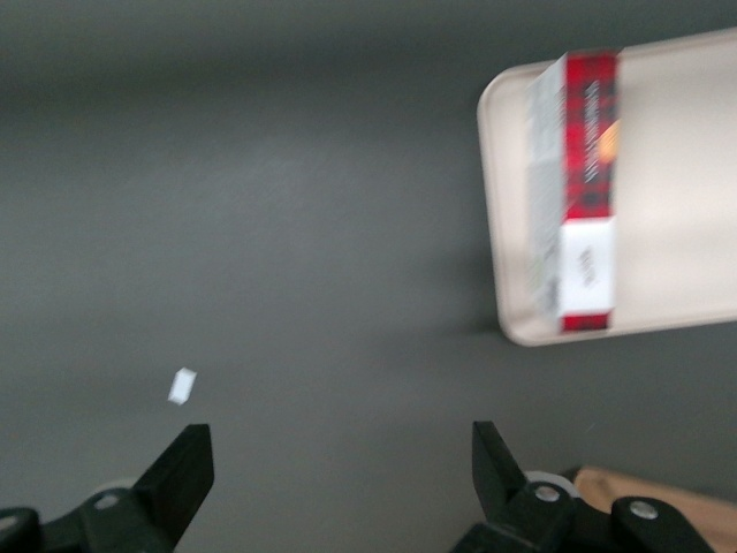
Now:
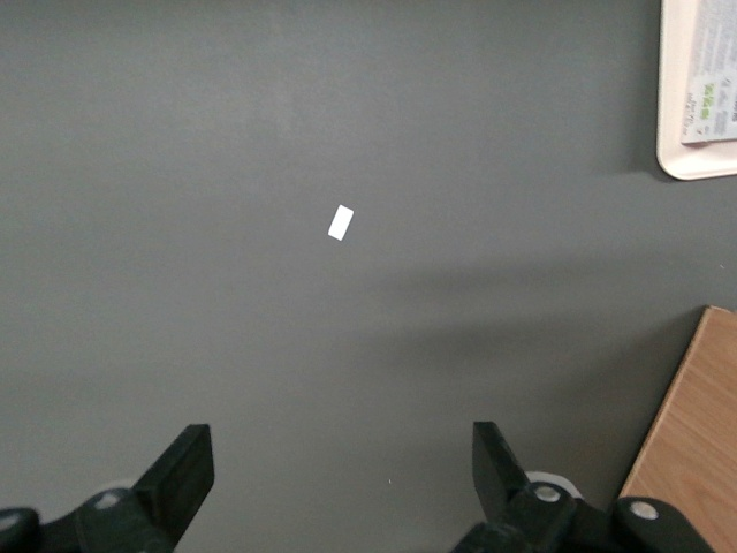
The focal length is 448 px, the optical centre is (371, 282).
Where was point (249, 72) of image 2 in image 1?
[77, 243]
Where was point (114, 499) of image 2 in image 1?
on the gripper
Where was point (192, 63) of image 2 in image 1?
[21, 236]
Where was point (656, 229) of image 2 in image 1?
[514, 390]
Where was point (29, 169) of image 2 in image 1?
out of view
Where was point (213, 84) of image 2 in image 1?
[43, 255]
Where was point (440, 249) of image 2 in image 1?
[286, 411]
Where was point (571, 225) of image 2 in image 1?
[421, 387]
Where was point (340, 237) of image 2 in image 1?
[183, 400]
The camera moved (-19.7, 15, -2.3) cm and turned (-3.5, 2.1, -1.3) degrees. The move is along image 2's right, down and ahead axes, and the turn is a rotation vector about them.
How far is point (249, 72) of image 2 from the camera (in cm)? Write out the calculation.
Match in image 1: (77, 243)
Lens distortion: small
Corrected for the turn = (77, 243) rotated by (3.5, -2.1, 1.3) degrees = (52, 207)
Shift in x = 52 - 249 = -197 px
Pixels from centre = 52 - 371 = -319 px
Depth = (focal length * move right - pixels from centre * move ahead) / shift = (448 * (-19.7) - (-319) * (-2.3)) / (-197) = (-8825.6 - 733.7) / (-197) = -9559.3 / (-197) = 48.5 cm
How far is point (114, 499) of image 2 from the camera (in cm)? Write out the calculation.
Match in image 1: it moves with the camera, so can't triangulate
Depth by eye: about 10.4 cm
